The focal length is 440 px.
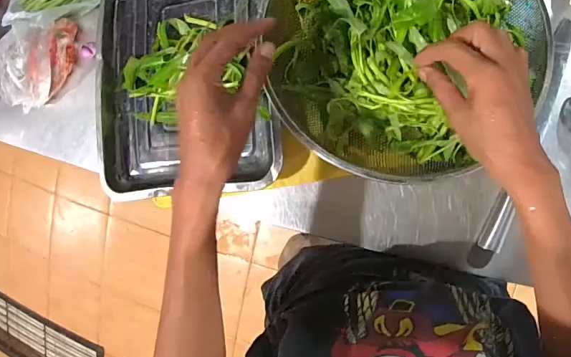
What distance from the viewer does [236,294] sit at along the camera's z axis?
1.500 m

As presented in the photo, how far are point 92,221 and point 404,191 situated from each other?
138.8cm

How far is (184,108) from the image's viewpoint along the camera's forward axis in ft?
1.161

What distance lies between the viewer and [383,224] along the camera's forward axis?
0.535m

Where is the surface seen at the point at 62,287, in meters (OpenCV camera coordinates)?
(-0.962, 0.439, 1.656)

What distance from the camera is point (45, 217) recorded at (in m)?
1.665

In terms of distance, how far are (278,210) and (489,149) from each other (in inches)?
51.79

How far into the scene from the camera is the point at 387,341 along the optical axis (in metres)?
0.359

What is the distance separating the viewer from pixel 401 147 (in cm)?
47.2

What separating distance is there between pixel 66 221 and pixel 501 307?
164.4 centimetres

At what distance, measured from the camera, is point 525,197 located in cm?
30.2

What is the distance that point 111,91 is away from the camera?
56.5cm

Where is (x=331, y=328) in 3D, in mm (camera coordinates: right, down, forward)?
(41, 143, 402)

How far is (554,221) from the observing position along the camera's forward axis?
0.987 feet

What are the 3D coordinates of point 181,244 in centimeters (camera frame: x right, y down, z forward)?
(-8.9, 5.4, 36.1)
